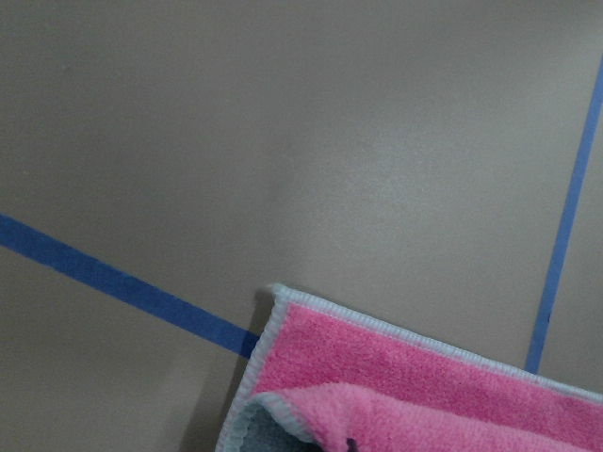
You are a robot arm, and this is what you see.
**How much farther than the point at column 206, row 398 is the point at column 373, row 100 from the camera? Use mm. A rough figure will do. Digits only.**
50

**which is nearer, the curled pink towel at column 424, row 378 or the point at column 224, row 422**
point at column 224, row 422

**More than 70 millimetres between the camera and the point at column 31, row 409?**
Yep

**What depth would a depth sensor at the camera report for the point at column 568, row 326? Use mm. A rough figure will do. Digits only.**
254

**Report the depth value at the point at column 265, row 90. Use mm. A rough figure will do. Digits only.**
205

**Checking: how far is the point at column 476, row 266 from my camera right now? Use mm. A rough figure will do. Digits only.**
235

**How far is it from the point at column 373, row 100 over to the curled pink towel at column 424, row 378? Use mm. A rough figure will do. Digits only.**
142

